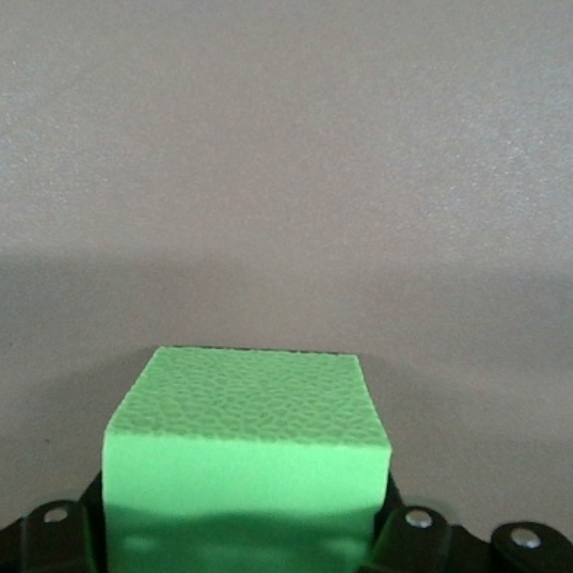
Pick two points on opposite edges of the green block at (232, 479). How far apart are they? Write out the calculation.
Actual size ≈ 5.7 cm
Edge pixels: (103, 479), (386, 479)
Size in the image = 386 - 103 = 283 px
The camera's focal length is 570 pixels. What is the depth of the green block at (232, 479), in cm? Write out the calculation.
Depth = focal length * actual size / size in the image = 570 * 5.7 / 283 = 11.5 cm
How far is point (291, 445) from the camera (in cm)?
11.2
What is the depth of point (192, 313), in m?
0.173
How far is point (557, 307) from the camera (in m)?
0.175
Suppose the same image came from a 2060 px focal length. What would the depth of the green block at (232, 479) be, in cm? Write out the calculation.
Depth = focal length * actual size / size in the image = 2060 * 5.7 / 283 = 41.5 cm
